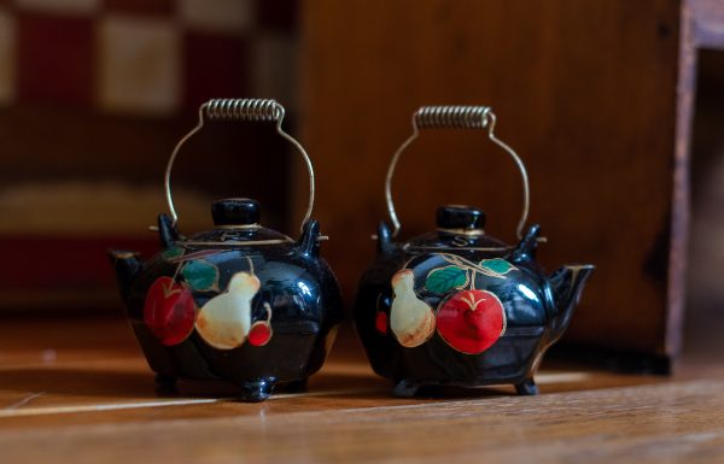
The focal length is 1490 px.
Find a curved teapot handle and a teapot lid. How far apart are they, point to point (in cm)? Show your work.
Curved teapot handle: pixel (244, 116), depth: about 45.8 cm
Teapot lid: pixel (237, 225), depth: about 45.0 cm
Gap in the image plane: about 3.4 cm
Depth gap = 45.8 - 45.0 = 0.8 cm
Distance = sqrt(gap in the image plane^2 + depth gap^2) = sqrt(3.4^2 + 0.8^2) = 3.5 cm
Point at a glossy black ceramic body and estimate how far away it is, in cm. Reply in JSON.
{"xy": [453, 315], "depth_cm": 43.7}
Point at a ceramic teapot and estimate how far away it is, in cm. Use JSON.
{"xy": [233, 289], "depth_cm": 42.7}
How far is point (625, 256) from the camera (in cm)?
52.6
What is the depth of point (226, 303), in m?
0.426
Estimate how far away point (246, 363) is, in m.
0.432
